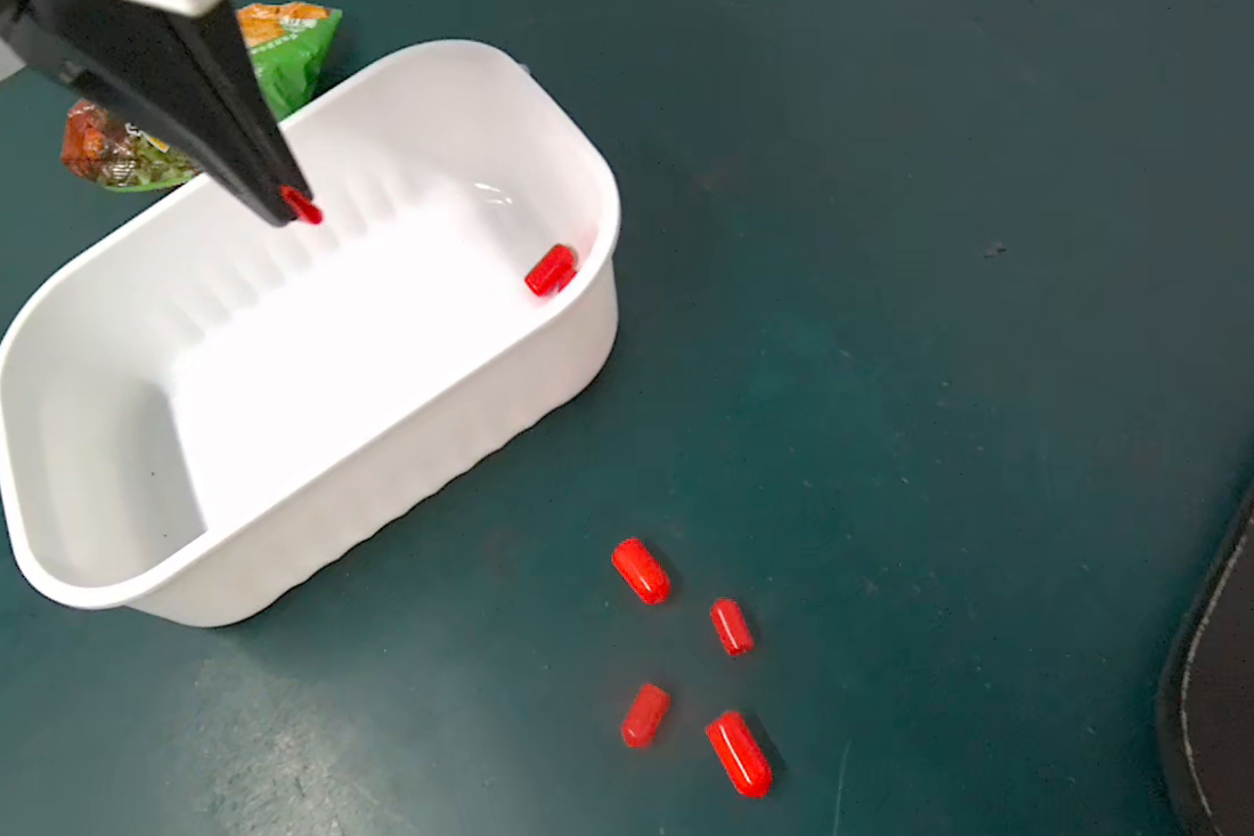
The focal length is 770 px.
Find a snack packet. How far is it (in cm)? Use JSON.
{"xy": [113, 152], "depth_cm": 41.2}
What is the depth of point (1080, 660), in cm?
24.5
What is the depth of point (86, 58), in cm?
21.0
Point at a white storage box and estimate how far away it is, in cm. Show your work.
Location: (243, 380)
Edge pixels: (190, 184), (409, 507)
Apparent size = √((409 − 190)² + (507 − 184)²) = 390 px
Actual size ≈ 17.2 cm
Distance = focal length × actual size / apparent size = 770 × 17.2 / 390 = 34.0 cm
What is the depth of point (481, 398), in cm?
28.5
